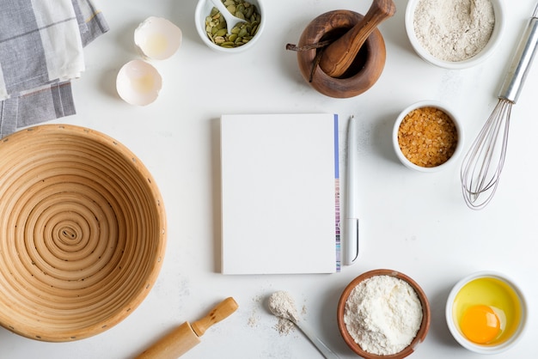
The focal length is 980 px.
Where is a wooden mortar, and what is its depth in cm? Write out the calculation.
Pixel: (357, 67)
Edges: (310, 21), (369, 87)
Size in pixels = sqrt((369 - 310)**2 + (87 - 21)**2) = 89 px
Real size ~ 8.1 cm
Distance = focal length * real size / size in pixels = 980 * 8.1 / 89 = 89.2 cm
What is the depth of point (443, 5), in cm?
91.8
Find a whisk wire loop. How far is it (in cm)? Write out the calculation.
Pixel: (486, 158)
Edges: (471, 208), (504, 99)
Size in pixels = sqrt((504 - 471)**2 + (208 - 99)**2) = 114 px
Real size ~ 11.1 cm
Distance = focal length * real size / size in pixels = 980 * 11.1 / 114 = 95.4 cm
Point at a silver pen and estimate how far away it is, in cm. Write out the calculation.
Pixel: (351, 195)
Edges: (351, 264), (352, 116)
Size in pixels = sqrt((352 - 351)**2 + (264 - 116)**2) = 148 px
Real size ~ 14.2 cm
Distance = focal length * real size / size in pixels = 980 * 14.2 / 148 = 94.0 cm
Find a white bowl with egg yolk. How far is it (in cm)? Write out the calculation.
Pixel: (486, 313)
Edges: (467, 276), (506, 349)
Size in pixels = sqrt((506 - 467)**2 + (349 - 276)**2) = 83 px
Real size ~ 7.9 cm
Distance = focal length * real size / size in pixels = 980 * 7.9 / 83 = 93.3 cm
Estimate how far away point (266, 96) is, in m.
0.945
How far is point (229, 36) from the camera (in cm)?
92.8
